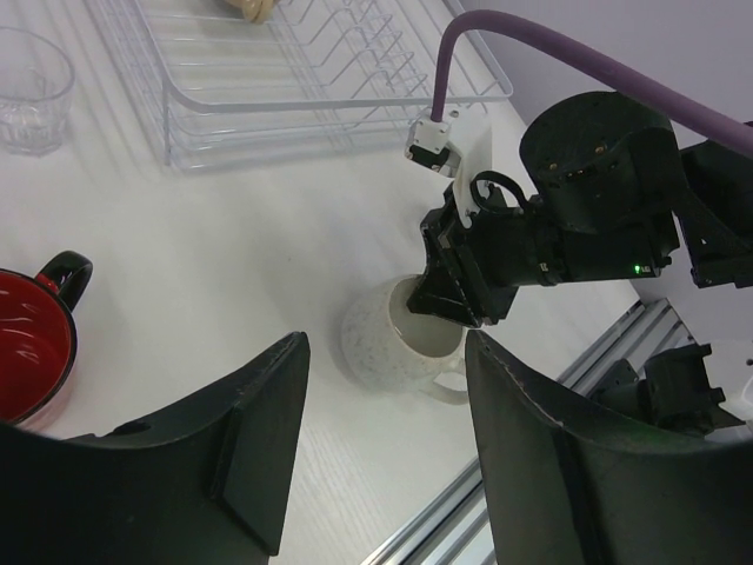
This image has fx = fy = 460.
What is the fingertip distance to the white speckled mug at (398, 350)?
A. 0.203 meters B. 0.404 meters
A. 0.203 meters

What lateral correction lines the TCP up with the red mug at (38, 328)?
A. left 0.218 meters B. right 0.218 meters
A. left 0.218 meters

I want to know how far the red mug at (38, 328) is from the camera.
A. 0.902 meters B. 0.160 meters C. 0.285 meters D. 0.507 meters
C. 0.285 meters

